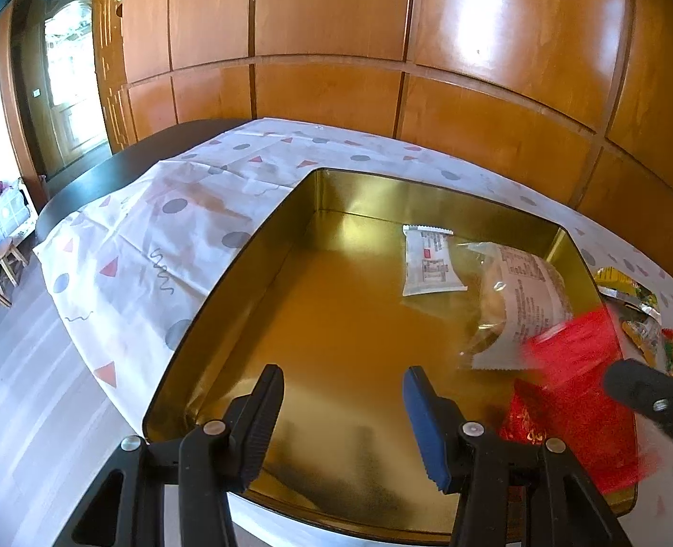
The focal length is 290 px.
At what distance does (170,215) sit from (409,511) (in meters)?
0.341

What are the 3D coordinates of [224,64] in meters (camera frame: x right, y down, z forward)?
(-0.298, -0.562, 0.593)

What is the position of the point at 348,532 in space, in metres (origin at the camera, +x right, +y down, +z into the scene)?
(0.004, 0.094, 0.076)

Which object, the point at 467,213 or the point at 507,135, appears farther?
the point at 507,135

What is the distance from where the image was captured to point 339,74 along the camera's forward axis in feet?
1.660

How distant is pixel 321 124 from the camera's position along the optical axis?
1.977 feet

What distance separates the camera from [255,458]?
70 millimetres

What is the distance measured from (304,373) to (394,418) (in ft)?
0.210

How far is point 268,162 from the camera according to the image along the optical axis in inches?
16.19

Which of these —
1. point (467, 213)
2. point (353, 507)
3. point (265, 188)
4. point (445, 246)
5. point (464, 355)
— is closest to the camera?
point (353, 507)

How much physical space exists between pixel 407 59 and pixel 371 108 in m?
0.133

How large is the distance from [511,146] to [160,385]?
23.27 inches

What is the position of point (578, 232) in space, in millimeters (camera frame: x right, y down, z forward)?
(380, -73, 343)

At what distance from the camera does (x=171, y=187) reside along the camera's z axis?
12.82 inches

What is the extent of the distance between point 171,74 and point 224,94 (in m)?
0.282

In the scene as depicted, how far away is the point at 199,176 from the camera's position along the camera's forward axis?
36.7cm

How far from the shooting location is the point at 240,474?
5.8cm

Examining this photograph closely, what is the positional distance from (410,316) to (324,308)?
0.066 m

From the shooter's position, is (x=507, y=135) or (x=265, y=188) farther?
(x=507, y=135)

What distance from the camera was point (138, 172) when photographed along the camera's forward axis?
1.430 feet

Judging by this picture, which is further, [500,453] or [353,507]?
[353,507]

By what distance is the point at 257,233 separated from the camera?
20.2 centimetres

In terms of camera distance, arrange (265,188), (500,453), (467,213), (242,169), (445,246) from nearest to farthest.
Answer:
(500,453) → (445,246) → (467,213) → (265,188) → (242,169)
